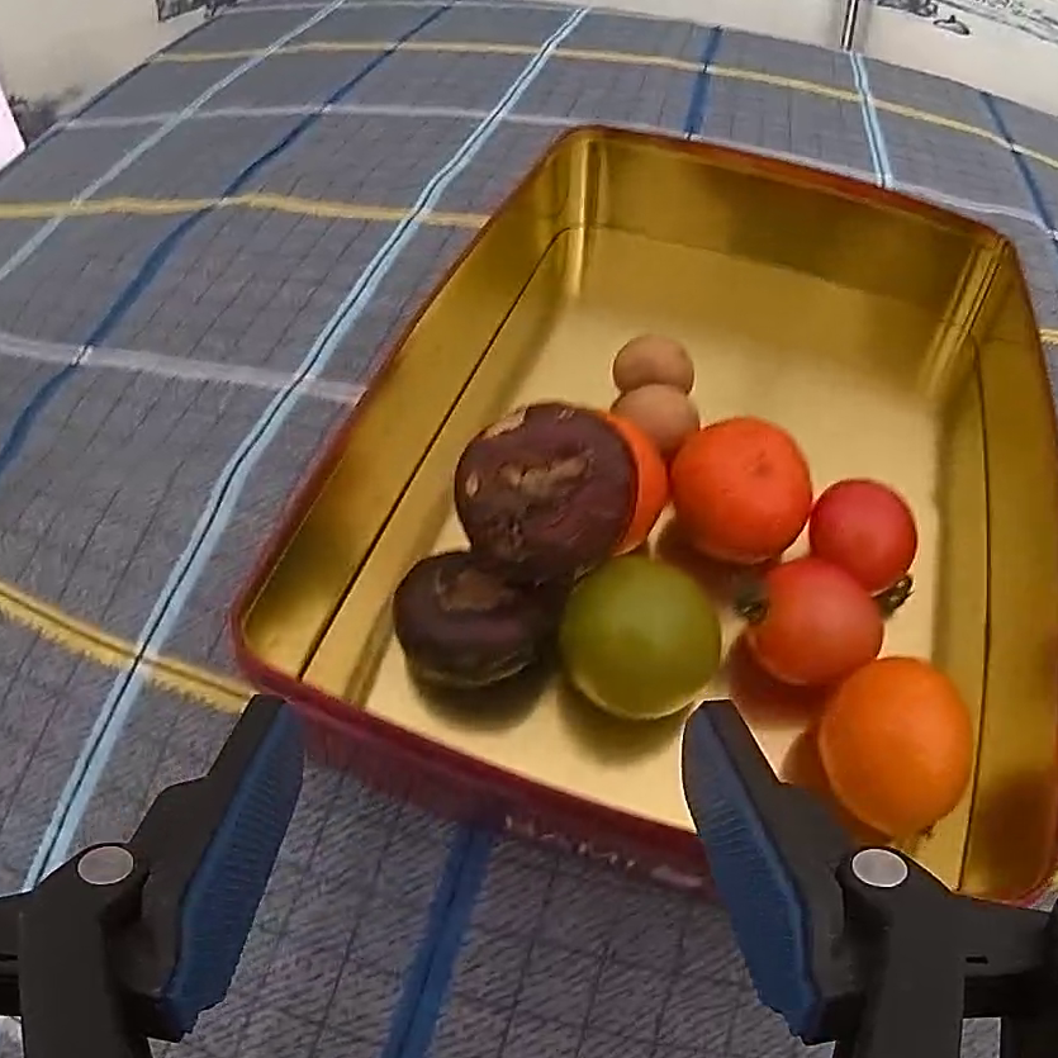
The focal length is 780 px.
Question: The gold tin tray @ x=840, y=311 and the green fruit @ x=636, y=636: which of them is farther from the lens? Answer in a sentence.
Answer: For the gold tin tray @ x=840, y=311 versus the green fruit @ x=636, y=636, the deeper object is the gold tin tray.

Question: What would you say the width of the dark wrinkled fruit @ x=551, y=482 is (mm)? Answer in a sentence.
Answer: A gripper closing on the dark wrinkled fruit @ x=551, y=482 needs an opening of about 41 mm.

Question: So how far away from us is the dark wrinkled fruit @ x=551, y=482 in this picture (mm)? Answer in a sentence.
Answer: Looking through the camera, the dark wrinkled fruit @ x=551, y=482 is about 165 mm away.

